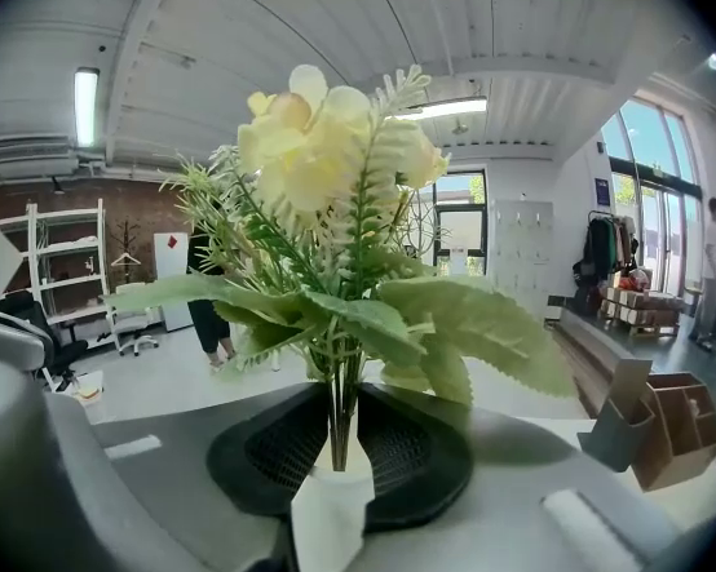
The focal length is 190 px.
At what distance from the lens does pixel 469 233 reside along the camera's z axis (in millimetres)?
3214

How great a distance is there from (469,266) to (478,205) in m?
1.089

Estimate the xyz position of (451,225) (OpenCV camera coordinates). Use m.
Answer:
(1.714, -1.100, 3.326)

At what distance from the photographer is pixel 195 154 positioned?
2.175 m

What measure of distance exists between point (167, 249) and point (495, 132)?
16.787 ft

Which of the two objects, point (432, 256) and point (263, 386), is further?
point (432, 256)

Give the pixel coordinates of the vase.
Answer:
(350, 462)

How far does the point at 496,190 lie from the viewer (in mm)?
2706

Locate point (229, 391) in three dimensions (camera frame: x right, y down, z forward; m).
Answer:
(-1.069, 0.900, 1.326)

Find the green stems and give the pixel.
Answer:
(339, 413)

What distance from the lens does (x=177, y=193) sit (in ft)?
7.991

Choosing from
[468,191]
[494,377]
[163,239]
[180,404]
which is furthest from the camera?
[468,191]

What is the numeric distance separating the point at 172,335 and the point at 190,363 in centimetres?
106.3

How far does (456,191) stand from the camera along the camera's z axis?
315.9 centimetres

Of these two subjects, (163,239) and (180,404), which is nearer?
(180,404)

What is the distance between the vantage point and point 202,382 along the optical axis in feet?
4.434

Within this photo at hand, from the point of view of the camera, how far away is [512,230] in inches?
91.20

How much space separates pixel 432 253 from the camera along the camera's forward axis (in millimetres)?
3525

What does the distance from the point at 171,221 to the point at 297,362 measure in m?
3.269
